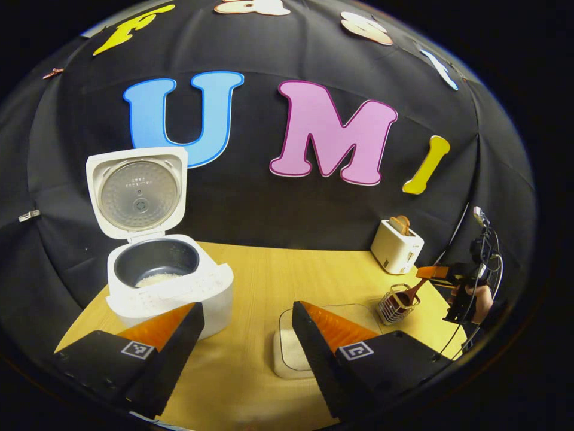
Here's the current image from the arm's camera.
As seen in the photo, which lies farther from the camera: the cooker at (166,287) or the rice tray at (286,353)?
the rice tray
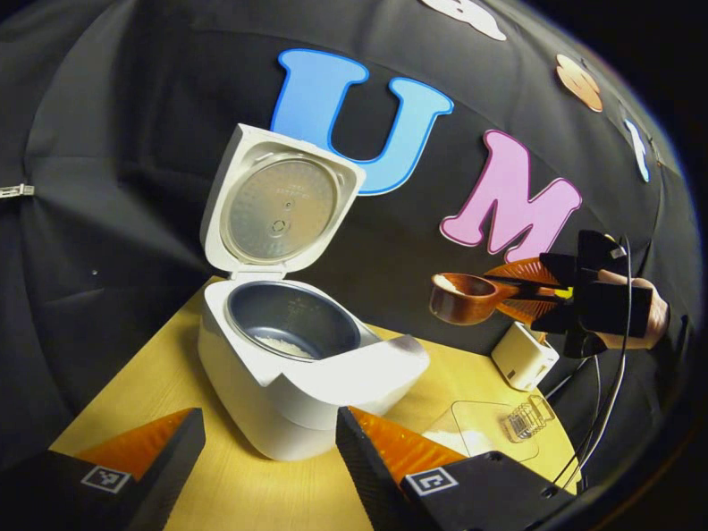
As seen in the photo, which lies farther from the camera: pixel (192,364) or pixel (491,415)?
pixel (491,415)
